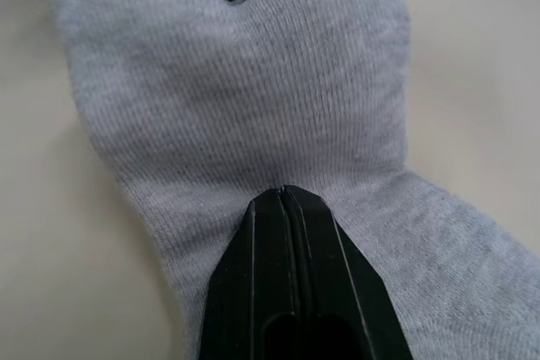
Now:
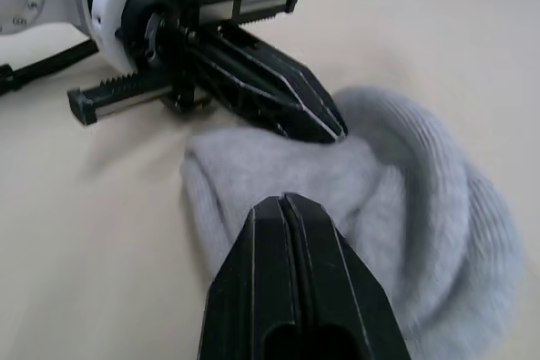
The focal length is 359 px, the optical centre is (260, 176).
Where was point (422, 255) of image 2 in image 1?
moved
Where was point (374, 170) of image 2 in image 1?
moved
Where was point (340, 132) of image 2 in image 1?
moved
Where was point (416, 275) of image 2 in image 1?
moved
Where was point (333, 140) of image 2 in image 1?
moved
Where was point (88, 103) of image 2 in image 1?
moved
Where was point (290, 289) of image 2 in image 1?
on the gripper
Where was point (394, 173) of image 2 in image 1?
moved
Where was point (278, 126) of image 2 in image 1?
moved
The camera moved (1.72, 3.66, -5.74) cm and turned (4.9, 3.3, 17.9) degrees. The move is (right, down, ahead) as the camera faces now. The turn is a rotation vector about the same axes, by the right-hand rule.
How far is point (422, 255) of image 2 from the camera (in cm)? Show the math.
Match in image 1: it moved, so can't triangulate
Depth ≈ 8.3 cm
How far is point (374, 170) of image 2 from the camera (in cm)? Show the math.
Match in image 1: it moved, so can't triangulate
Depth ≈ 11.6 cm
